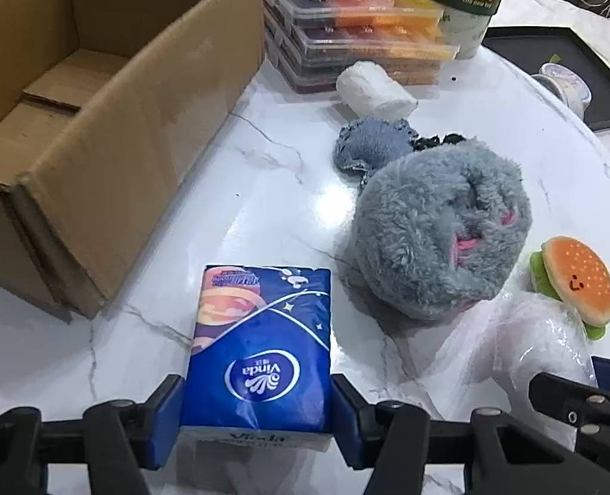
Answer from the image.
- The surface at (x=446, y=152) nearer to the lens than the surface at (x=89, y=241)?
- no
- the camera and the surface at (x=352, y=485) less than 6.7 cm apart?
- no
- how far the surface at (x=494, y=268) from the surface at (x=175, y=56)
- roughly 16.1 cm
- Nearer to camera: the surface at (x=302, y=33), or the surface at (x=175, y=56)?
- the surface at (x=175, y=56)
